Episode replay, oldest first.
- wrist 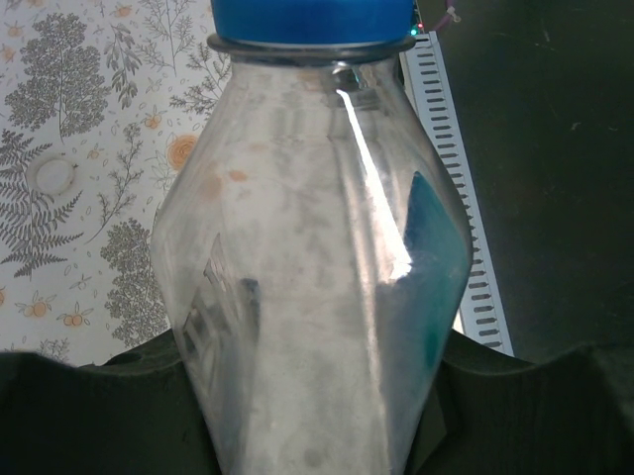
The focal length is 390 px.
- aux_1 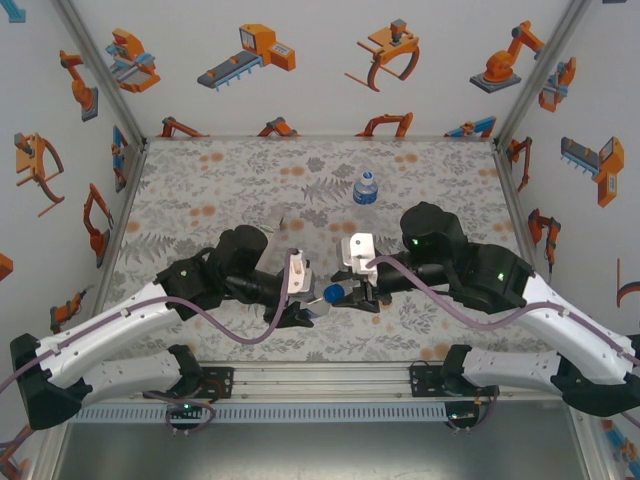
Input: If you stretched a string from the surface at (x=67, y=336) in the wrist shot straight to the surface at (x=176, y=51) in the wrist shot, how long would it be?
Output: 31.0 centimeters.
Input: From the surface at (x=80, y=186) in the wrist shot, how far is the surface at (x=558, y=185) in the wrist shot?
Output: 47.9 centimeters.
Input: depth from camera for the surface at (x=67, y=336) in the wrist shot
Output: 34.5 centimeters.
